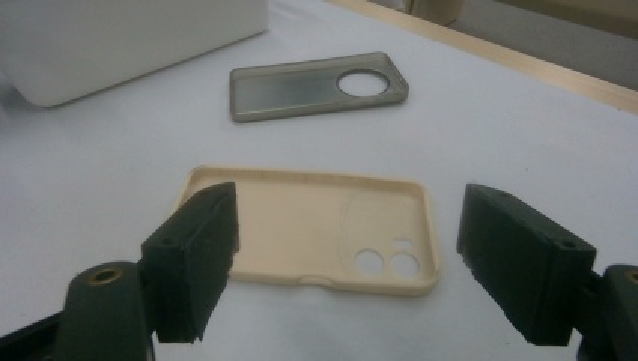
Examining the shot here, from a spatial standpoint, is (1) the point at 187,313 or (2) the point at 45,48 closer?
(1) the point at 187,313

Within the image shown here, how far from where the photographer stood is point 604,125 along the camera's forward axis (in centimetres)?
27.8

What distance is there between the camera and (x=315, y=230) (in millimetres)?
209

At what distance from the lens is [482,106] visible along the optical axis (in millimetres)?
300

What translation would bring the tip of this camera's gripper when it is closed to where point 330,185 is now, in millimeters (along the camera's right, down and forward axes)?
(0, -3, 122)

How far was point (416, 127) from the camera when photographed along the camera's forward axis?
280 mm

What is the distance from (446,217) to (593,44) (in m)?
2.382

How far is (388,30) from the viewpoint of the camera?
409 mm

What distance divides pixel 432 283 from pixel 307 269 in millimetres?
70

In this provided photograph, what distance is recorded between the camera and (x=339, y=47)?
37.9cm

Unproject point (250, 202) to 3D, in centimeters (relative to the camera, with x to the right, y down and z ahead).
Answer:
(-4.6, 1.5, 22.5)

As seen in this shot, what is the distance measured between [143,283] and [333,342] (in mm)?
124

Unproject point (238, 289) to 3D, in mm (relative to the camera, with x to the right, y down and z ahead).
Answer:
(-45, 61, 183)

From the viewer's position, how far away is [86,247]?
20.1 centimetres

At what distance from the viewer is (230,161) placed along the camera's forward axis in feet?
0.829

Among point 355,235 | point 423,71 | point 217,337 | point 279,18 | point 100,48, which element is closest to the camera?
point 217,337

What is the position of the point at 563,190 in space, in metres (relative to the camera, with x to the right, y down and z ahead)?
(0.174, 0.007, 0.230)

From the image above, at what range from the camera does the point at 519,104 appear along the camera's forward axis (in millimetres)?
300

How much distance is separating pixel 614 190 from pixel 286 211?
0.231 meters

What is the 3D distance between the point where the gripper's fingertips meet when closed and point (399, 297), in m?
0.095

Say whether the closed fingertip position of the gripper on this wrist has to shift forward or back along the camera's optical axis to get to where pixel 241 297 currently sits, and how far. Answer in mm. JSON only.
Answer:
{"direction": "forward", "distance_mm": 68}

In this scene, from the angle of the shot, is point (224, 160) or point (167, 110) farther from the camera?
point (167, 110)

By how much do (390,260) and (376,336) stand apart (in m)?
0.044

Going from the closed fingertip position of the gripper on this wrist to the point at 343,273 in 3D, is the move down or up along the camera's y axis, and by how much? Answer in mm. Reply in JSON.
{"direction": "down", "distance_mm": 47}

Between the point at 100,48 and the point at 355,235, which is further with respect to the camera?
the point at 100,48

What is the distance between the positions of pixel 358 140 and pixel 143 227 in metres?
0.170

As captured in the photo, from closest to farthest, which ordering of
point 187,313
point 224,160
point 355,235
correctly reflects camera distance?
point 187,313
point 355,235
point 224,160
